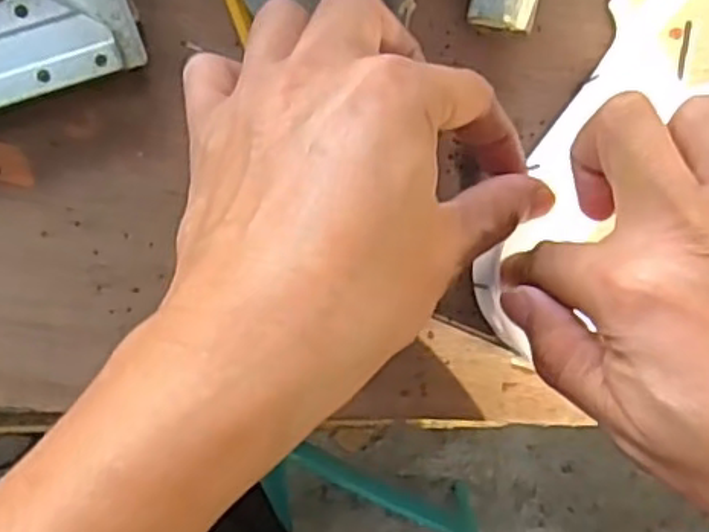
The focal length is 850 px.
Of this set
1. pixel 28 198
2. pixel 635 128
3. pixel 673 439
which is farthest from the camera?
pixel 28 198

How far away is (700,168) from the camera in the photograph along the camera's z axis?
0.262m

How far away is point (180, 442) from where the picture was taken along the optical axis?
0.206 meters

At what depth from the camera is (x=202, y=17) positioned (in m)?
0.334

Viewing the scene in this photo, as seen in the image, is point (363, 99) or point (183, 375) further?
point (363, 99)

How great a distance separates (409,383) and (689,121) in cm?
15.5

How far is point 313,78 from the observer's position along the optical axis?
0.813ft

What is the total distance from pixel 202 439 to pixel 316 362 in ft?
0.109

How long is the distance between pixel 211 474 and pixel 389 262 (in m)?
0.071

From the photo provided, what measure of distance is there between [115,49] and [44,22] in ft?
0.081

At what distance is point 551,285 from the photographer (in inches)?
10.96

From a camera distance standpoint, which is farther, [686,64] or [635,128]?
[686,64]

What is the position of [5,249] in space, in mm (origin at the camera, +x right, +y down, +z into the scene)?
(-132, -6, 338)

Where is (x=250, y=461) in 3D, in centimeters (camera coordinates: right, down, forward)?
(-2.6, 4.9, 21.6)

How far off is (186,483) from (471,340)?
0.172 metres

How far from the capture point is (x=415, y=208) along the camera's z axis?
0.239m

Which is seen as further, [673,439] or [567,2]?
[567,2]

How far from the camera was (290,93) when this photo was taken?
0.249 m

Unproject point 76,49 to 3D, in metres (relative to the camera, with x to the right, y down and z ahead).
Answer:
(-0.099, -0.078, 0.317)

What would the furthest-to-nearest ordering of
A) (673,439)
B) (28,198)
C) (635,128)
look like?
(28,198) > (635,128) > (673,439)

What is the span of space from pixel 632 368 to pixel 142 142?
20.1cm

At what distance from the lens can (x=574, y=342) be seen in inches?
10.55

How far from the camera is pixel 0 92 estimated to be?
318 mm
